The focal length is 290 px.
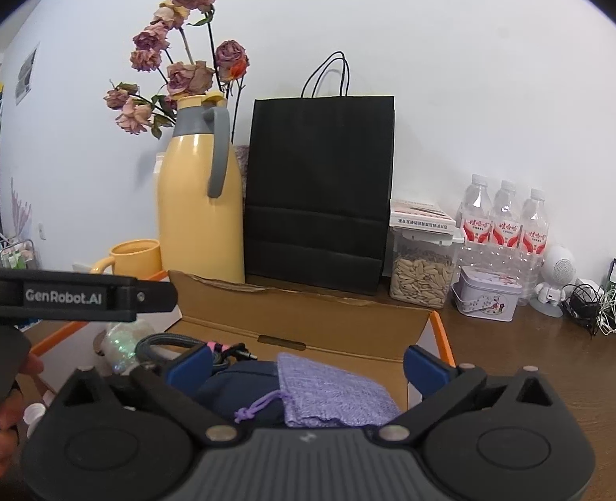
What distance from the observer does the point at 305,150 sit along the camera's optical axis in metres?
0.474

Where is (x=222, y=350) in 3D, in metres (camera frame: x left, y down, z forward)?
(0.088, 0.101, 0.281)

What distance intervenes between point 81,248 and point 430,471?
4.260 ft

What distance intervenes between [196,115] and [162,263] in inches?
9.40

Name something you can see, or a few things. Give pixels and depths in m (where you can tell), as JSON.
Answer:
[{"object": "dark navy pouch", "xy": [241, 384], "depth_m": 0.184}, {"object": "lilac drawstring bag", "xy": [332, 392]}, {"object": "small printed tin", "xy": [488, 295], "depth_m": 0.400}]

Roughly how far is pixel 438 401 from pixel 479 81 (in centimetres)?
60.3

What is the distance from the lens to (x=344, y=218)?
47.3cm

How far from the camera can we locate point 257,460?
4.4cm

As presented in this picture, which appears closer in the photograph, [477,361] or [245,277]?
[477,361]

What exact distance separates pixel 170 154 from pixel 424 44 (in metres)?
0.510

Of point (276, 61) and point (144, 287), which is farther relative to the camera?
point (276, 61)

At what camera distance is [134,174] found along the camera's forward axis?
0.746 metres

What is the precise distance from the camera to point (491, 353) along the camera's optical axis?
0.317 meters

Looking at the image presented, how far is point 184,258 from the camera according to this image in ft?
1.352

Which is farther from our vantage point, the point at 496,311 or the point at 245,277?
the point at 245,277

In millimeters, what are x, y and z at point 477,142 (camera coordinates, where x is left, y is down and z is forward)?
(-322, -214, 467)

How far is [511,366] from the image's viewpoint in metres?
0.287

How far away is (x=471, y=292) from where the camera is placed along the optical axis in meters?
0.411
